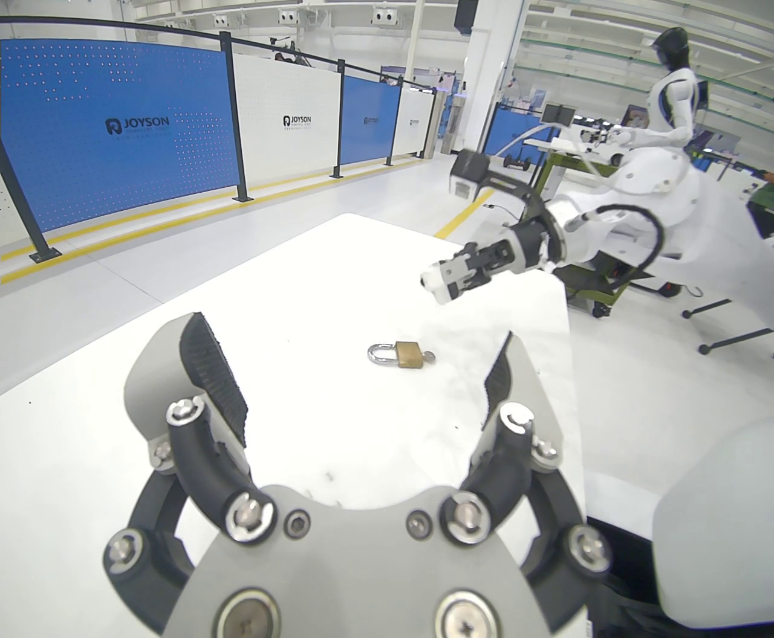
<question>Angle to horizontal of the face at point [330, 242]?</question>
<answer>0 deg</answer>
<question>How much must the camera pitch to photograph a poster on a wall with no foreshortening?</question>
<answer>38 deg</answer>
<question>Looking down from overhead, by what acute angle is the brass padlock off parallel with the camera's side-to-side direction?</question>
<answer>1 deg</answer>
